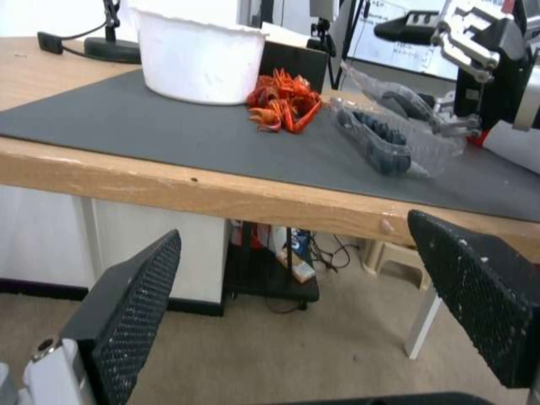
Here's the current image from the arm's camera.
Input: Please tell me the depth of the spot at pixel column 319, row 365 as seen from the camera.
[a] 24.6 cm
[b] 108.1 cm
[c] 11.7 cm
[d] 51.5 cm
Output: [b]
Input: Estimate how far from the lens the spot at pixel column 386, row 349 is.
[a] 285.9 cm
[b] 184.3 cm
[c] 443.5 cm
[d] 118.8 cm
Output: [d]
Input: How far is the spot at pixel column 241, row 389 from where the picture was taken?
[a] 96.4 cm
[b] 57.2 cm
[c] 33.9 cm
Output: [a]
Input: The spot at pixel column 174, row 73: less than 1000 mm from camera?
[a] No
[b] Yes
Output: [b]
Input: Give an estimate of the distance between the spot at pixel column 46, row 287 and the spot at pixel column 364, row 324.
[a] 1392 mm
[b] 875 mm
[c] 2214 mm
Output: [a]
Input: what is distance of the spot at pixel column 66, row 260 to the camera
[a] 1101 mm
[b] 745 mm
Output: [a]
